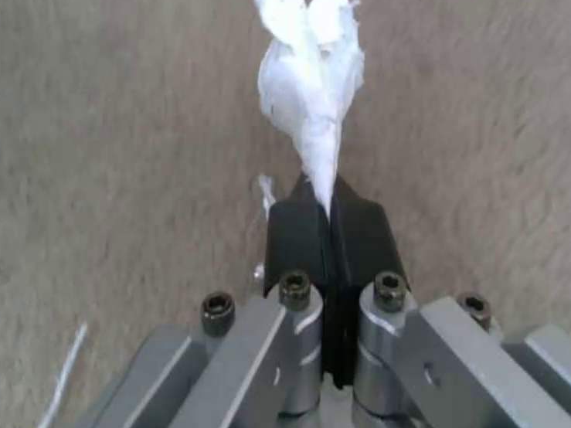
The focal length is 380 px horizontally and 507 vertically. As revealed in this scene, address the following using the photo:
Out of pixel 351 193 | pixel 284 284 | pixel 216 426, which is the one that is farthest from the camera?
pixel 351 193

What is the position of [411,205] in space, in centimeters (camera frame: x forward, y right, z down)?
(14.3, 4.8, -0.2)

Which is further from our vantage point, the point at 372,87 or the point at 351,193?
the point at 372,87

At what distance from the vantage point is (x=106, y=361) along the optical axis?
0.439ft

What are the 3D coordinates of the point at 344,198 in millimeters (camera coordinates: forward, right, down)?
(122, 19, -4)

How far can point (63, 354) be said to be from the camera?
0.134 m

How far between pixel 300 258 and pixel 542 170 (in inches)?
4.24

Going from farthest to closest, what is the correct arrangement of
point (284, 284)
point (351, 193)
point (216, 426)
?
point (351, 193)
point (284, 284)
point (216, 426)

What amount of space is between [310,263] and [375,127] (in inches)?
2.63

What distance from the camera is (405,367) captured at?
8.8 cm

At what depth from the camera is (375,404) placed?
9.9cm

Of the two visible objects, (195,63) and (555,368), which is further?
(195,63)

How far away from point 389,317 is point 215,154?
8.8cm

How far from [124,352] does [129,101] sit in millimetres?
76

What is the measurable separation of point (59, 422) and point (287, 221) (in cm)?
9.3

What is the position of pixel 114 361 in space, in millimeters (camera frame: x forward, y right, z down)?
(134, -59, 38)

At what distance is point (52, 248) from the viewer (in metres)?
0.143

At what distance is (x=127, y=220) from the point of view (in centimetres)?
14.5

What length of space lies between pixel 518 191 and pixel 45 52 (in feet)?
0.655

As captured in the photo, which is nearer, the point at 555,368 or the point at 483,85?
the point at 555,368

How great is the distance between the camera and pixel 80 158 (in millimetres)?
151

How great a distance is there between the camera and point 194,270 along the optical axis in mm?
141

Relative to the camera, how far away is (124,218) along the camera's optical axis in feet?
0.477
